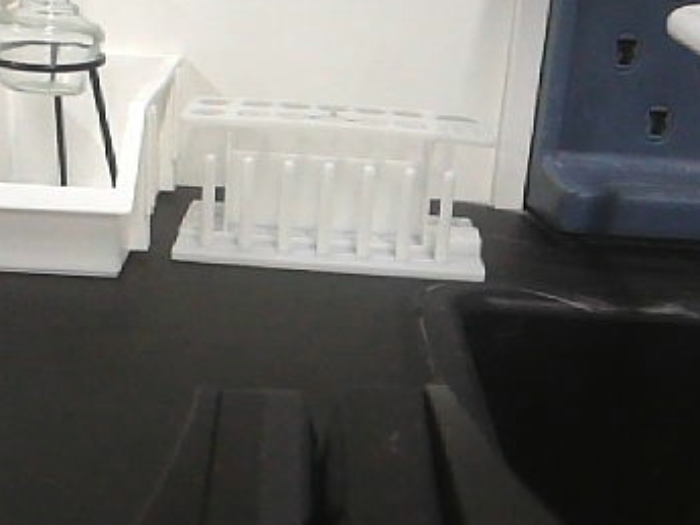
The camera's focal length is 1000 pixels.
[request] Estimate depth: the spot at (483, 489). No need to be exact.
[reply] 10 cm
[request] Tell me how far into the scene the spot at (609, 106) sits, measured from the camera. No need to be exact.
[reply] 83 cm
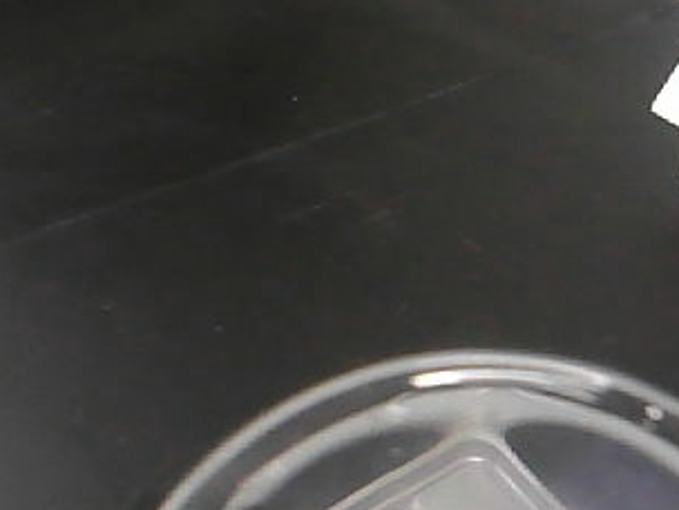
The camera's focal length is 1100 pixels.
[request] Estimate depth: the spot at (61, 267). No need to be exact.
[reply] 62 cm
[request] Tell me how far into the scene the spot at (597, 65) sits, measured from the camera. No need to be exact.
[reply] 78 cm
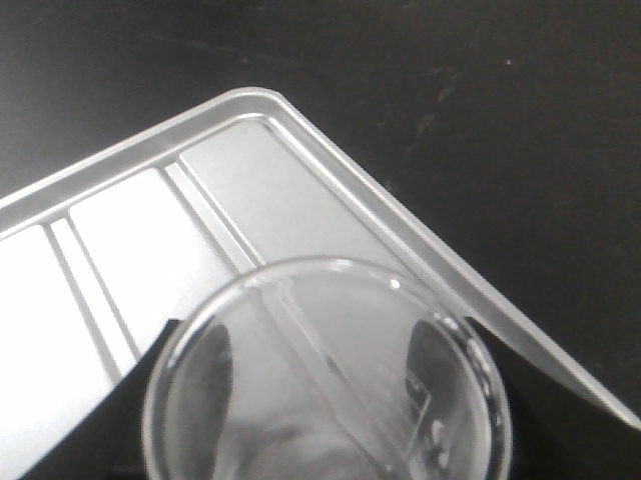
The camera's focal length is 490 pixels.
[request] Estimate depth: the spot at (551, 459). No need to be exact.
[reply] 7 cm
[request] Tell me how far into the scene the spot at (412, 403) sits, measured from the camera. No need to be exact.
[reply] 11 cm
